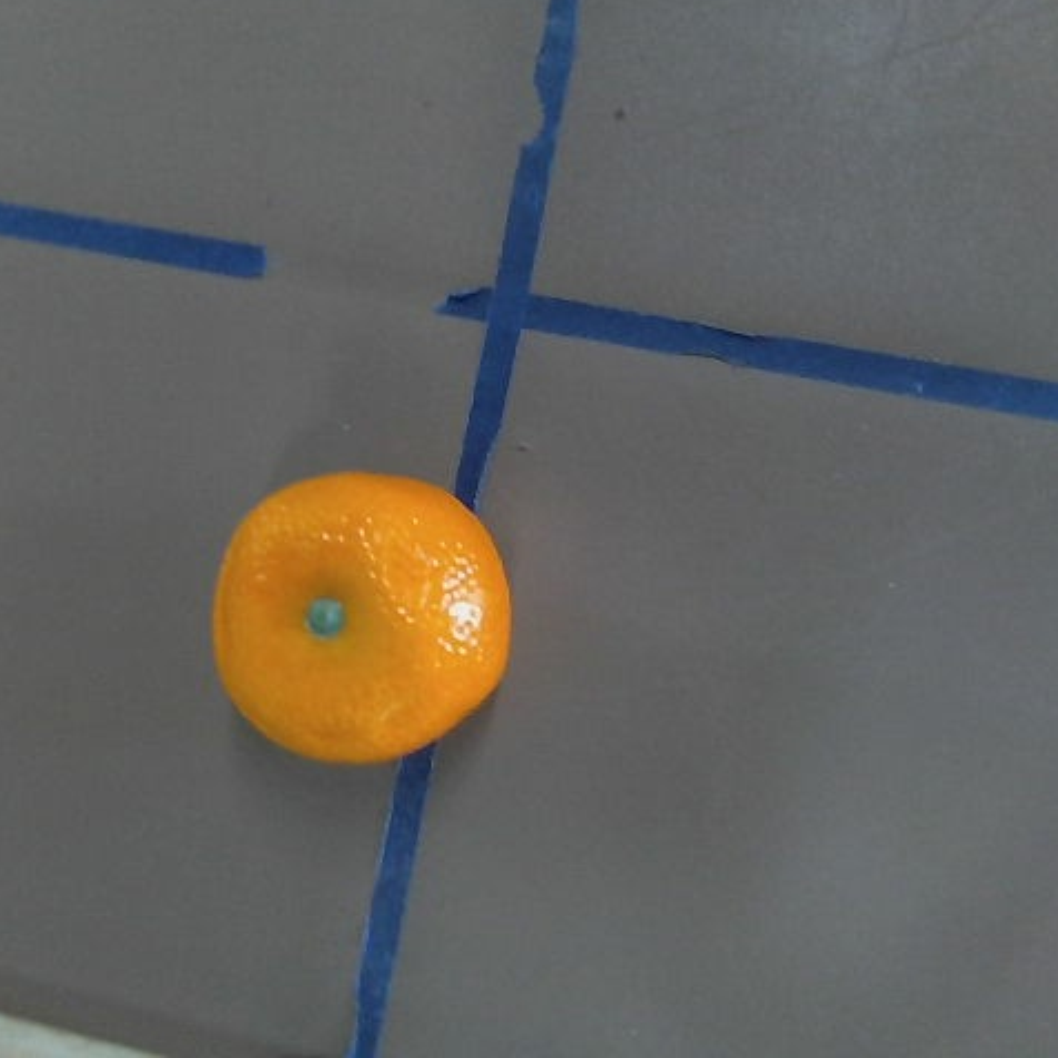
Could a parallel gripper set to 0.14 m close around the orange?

Yep

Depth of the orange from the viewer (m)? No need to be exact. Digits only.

0.24

